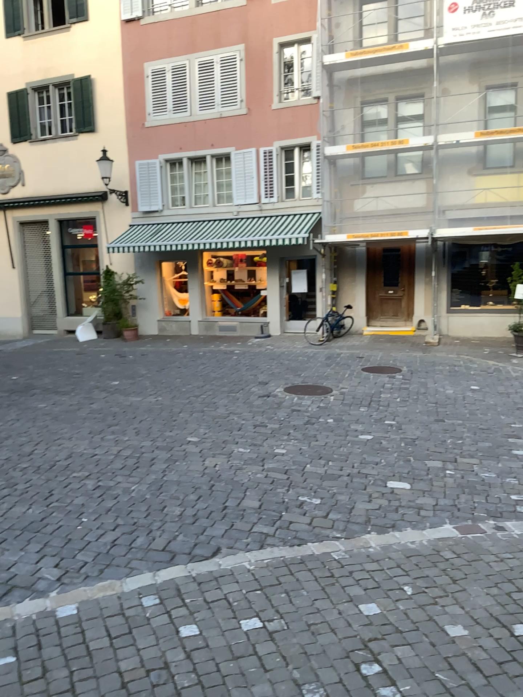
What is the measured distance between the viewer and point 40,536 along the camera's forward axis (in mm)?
4160

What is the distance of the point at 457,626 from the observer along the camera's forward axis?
3.06 metres

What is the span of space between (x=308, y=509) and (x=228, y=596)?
1.36 m

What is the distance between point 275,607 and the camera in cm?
327

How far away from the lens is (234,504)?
472 cm

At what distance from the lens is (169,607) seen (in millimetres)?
3299

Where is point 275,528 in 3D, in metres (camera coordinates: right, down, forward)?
(0.11, 1.39, 4.30)

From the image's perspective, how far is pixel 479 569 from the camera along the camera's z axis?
367cm

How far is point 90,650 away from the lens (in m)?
2.93

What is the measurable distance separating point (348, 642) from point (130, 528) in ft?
6.43

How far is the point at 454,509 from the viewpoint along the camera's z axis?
458 centimetres

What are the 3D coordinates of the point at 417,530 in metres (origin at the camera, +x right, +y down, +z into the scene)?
(1.14, 1.38, 4.23)

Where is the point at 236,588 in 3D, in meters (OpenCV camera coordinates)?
(-0.14, 1.48, 3.49)

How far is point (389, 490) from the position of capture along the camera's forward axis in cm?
497
